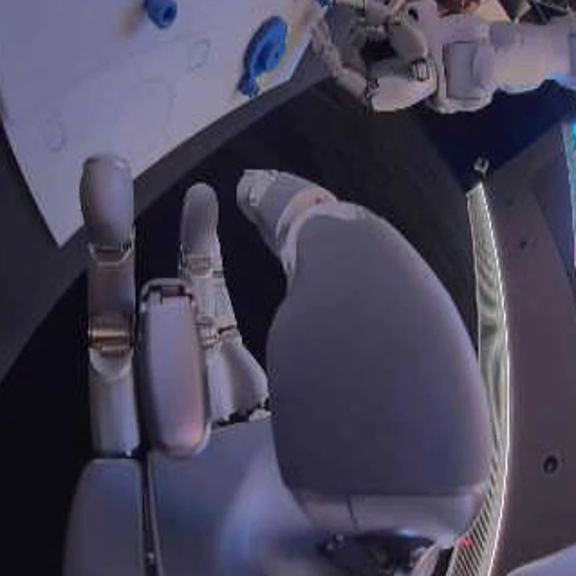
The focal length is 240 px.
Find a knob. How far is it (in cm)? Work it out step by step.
Position in the image: (264, 47)
Endpoints: (243, 95), (281, 19)
Size in the image = sqrt((281 - 243)**2 + (95 - 19)**2) = 85 px
Physical size ~ 7.9 cm
Distance from the camera = focal length * physical size / size in the image = 240 * 7.9 / 85 = 22.3 cm
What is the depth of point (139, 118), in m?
0.15
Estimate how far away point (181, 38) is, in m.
0.12
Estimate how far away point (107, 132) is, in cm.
12.7
